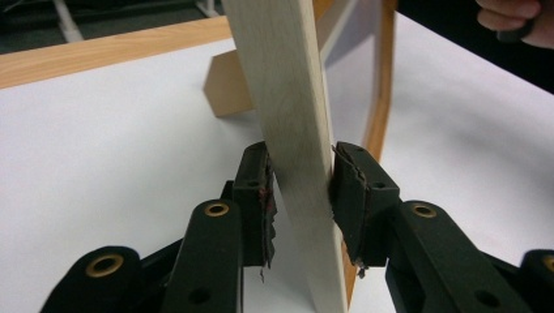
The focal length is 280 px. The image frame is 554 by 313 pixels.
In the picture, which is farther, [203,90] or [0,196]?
[203,90]

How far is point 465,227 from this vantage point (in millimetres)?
248

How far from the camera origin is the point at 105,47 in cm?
37.0

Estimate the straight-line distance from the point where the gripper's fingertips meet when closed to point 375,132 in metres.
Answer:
0.215

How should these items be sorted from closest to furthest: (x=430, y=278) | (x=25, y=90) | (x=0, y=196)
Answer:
(x=430, y=278)
(x=0, y=196)
(x=25, y=90)

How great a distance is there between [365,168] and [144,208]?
0.185 meters

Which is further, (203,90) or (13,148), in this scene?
(203,90)

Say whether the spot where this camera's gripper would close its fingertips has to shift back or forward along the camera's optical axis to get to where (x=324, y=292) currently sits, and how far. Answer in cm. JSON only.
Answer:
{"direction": "forward", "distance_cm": 3.4}

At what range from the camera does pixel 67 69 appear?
32.9 centimetres

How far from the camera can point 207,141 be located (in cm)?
26.7

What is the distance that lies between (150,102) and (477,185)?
1.122 ft

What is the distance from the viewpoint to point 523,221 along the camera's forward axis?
10.36 inches

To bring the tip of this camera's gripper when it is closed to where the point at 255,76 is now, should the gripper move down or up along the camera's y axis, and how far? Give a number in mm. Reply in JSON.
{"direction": "up", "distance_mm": 24}

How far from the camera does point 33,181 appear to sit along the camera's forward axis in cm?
21.4

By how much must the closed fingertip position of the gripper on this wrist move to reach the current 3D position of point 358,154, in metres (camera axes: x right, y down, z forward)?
(0.017, -0.003, -0.017)

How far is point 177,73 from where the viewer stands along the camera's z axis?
0.327m

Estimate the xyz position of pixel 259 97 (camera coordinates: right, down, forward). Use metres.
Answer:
(-0.005, -0.017, 0.079)

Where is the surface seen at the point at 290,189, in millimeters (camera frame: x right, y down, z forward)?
(5, 11, 96)

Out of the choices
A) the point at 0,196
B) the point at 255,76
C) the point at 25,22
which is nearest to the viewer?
the point at 255,76

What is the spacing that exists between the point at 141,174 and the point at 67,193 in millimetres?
53

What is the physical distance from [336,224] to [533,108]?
1.517 feet

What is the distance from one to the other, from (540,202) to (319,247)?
0.299 metres

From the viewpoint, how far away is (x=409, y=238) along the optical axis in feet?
0.210

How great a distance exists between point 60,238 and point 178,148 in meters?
0.108

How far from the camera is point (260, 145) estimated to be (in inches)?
4.17

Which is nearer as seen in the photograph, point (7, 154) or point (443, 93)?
point (7, 154)

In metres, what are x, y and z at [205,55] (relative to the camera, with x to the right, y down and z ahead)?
(-0.091, -0.129, 0.360)
